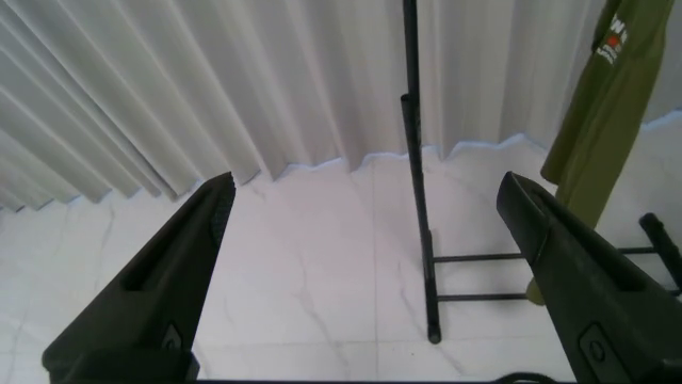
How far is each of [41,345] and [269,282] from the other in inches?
36.68

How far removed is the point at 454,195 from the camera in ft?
4.491

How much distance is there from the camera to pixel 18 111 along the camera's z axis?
4.666ft

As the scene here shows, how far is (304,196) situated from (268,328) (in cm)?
57.5

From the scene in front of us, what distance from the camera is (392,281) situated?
120.6 cm

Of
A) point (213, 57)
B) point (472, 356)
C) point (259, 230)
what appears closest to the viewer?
point (472, 356)

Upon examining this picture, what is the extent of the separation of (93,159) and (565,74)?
6.532 ft

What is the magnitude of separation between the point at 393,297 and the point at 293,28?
98.4 centimetres

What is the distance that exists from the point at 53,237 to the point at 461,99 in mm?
2049

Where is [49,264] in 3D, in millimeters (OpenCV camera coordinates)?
(-1376, 335, 1624)

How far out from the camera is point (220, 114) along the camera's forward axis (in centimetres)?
143.5

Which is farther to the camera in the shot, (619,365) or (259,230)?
(259,230)

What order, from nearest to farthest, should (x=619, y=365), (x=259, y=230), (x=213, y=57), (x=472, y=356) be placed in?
(x=619, y=365)
(x=472, y=356)
(x=213, y=57)
(x=259, y=230)

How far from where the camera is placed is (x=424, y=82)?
4.198 feet

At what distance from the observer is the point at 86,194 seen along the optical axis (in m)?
1.764

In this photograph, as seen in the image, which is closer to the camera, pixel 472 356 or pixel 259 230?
pixel 472 356

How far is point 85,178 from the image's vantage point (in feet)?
5.704

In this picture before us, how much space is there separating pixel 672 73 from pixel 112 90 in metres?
2.071

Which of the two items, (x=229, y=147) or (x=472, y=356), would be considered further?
(x=229, y=147)

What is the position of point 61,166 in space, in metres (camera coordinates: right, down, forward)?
(-1.353, -0.130, 1.664)

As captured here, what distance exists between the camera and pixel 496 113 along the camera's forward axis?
1.374 m

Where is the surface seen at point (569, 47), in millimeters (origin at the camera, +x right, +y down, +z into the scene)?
(757, -479, 1120)

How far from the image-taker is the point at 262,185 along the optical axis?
64.94 inches
